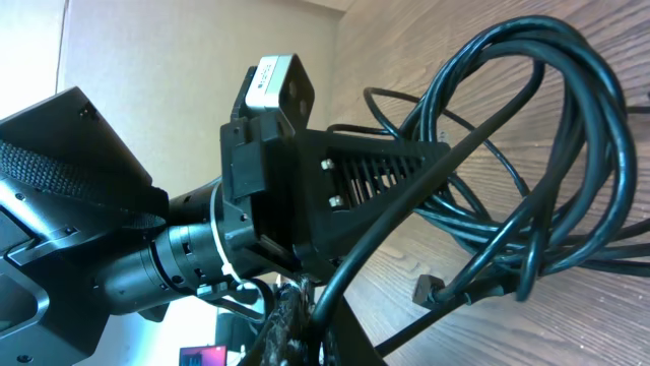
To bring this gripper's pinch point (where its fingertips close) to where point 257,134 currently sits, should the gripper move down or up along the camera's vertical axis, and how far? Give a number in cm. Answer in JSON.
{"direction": "up", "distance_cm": 5.7}

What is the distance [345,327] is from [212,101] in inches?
35.12

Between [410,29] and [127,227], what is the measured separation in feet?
1.725

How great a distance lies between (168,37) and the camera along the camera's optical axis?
833mm

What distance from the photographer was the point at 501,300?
32.8cm

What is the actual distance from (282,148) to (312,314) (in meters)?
0.095

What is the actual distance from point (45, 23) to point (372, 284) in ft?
3.077

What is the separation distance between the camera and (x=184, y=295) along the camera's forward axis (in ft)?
0.569

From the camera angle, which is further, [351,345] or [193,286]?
[193,286]

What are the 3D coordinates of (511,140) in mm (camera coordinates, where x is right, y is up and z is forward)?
(190, 41, 330)

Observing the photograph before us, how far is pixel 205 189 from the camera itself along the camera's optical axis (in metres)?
0.171

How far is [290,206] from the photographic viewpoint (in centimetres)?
15.2

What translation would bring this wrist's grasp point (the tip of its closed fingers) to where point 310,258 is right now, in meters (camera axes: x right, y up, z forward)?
(-0.005, 0.000, 0.053)

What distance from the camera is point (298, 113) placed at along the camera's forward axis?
0.210 meters

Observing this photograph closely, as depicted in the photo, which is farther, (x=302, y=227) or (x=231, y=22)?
(x=231, y=22)

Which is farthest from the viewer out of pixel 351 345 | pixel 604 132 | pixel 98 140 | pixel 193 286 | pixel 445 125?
pixel 445 125

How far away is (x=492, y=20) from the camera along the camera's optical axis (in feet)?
1.212

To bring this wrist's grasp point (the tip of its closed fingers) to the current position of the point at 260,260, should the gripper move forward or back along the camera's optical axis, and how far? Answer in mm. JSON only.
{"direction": "forward", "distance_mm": 50}

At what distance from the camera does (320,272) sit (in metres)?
0.161

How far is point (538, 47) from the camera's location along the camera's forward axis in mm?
135

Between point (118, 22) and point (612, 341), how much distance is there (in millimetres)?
1038

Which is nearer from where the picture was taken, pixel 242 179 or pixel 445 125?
pixel 242 179

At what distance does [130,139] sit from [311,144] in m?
0.822

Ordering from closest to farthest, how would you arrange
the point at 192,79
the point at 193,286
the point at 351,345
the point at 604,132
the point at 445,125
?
the point at 351,345, the point at 604,132, the point at 193,286, the point at 445,125, the point at 192,79

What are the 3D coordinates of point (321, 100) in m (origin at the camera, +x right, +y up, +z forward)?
(-0.003, 0.234, 0.956)

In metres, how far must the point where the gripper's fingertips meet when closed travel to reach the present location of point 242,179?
0.064

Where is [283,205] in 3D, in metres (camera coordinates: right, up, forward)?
(-0.017, -0.011, 0.149)
